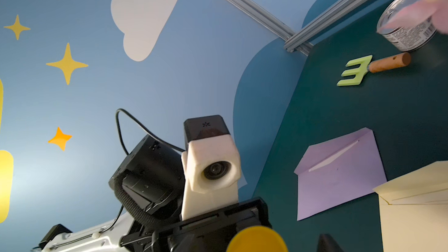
[request] Lining up with the can near [407, 38] — what's the left/right and up/down move for the gripper? Tell me briefly.
[reply] Approximately 269 millimetres to the right and 63 millimetres up.
[request] The lilac envelope left of the gripper?
[reply] Nope
[request] How much more forward travel do the fingers need to be level with the lilac envelope? Answer in a sentence.
[reply] I'd say 285 millimetres.
